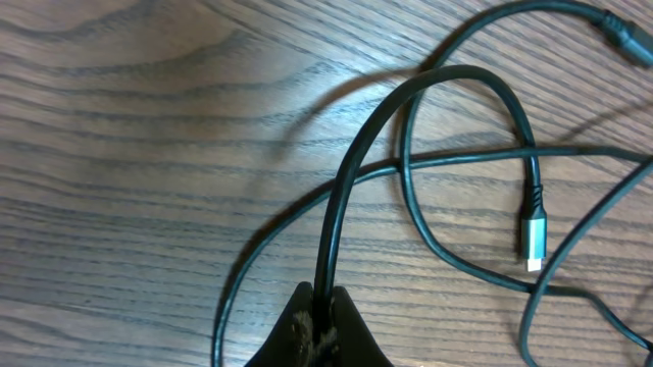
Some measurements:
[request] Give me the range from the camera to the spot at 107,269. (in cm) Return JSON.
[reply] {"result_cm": 13}
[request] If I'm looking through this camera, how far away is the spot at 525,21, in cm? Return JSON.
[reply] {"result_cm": 14}
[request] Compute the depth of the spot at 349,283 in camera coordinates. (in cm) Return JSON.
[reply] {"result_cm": 15}
